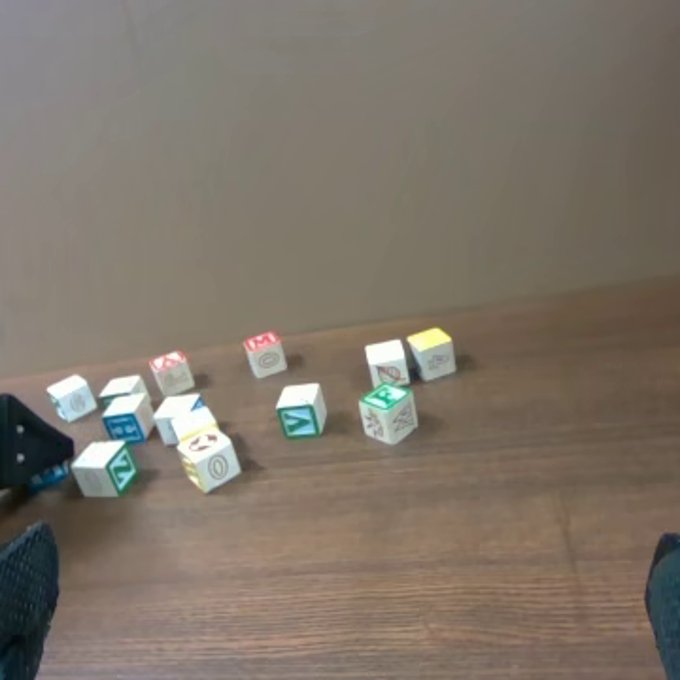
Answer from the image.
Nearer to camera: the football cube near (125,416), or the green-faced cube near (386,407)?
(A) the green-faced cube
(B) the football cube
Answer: A
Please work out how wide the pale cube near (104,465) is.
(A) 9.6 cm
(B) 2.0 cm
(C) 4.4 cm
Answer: C
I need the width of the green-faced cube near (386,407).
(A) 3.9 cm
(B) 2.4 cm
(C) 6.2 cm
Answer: A
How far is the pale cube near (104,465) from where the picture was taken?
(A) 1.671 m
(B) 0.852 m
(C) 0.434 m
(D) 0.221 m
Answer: C
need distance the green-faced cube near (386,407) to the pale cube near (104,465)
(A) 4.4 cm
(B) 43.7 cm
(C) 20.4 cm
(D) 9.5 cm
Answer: C
